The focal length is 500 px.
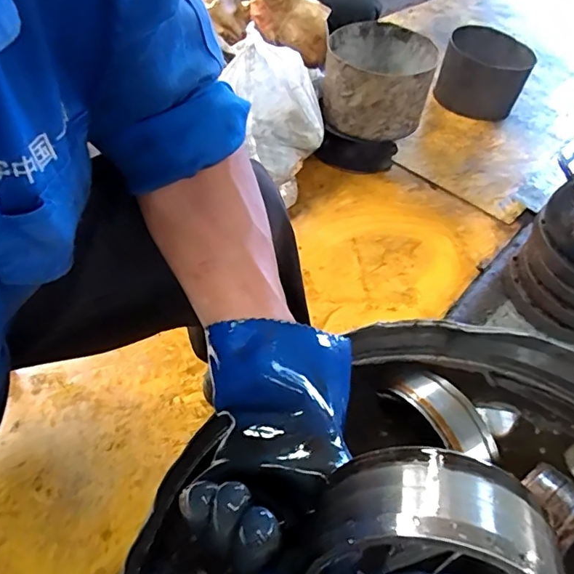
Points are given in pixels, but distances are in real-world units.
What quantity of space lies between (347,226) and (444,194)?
0.313m

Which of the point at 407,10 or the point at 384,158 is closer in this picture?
the point at 384,158

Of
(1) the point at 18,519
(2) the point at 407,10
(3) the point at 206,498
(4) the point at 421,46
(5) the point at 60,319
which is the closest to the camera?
(3) the point at 206,498

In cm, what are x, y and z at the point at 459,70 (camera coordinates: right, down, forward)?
(53.0, -66.6, 153.1)

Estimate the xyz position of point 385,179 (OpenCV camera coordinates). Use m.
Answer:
(0.279, -0.303, 1.411)

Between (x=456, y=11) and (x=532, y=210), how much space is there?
1.337m

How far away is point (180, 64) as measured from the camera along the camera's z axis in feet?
1.134

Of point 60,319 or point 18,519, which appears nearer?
point 60,319

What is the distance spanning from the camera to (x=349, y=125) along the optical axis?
1305 mm

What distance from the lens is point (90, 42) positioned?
0.938ft

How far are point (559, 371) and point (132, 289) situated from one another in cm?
46.2

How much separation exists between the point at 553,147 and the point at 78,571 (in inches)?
66.06

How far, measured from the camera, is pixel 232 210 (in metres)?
0.383

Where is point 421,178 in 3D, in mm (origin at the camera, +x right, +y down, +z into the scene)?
(381, -307, 1408)

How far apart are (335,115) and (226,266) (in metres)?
1.032

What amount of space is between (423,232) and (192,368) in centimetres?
68.0

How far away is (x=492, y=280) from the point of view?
1.110m

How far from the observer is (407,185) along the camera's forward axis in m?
1.392

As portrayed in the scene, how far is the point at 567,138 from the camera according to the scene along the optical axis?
1.699m

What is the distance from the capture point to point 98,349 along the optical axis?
534mm

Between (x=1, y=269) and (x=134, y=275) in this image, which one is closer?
(x=1, y=269)

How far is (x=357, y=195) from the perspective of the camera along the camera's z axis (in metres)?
1.372

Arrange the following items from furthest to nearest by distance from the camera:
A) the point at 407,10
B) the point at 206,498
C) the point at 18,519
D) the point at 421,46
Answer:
the point at 407,10 > the point at 421,46 > the point at 18,519 > the point at 206,498
